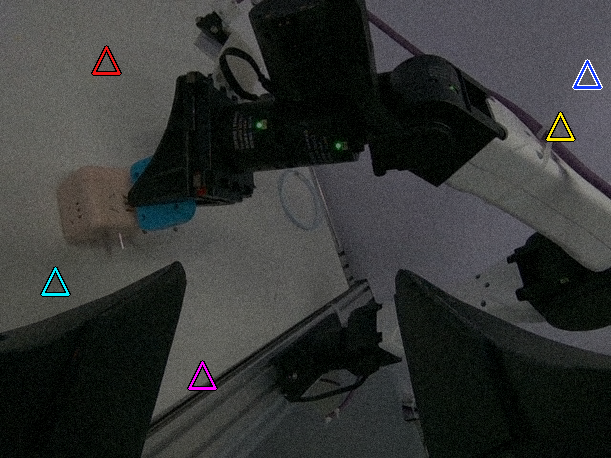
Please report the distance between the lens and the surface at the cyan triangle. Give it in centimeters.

roughly 33.0 cm

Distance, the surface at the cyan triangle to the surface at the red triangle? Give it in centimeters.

roughly 27.6 cm

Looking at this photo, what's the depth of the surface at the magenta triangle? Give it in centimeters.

roughly 42.8 cm

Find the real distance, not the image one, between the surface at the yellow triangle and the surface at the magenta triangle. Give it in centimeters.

roughly 68.1 cm

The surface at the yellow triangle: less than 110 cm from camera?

yes

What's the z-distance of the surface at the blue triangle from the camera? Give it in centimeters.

roughly 60.0 cm

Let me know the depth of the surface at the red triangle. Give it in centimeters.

roughly 44.5 cm

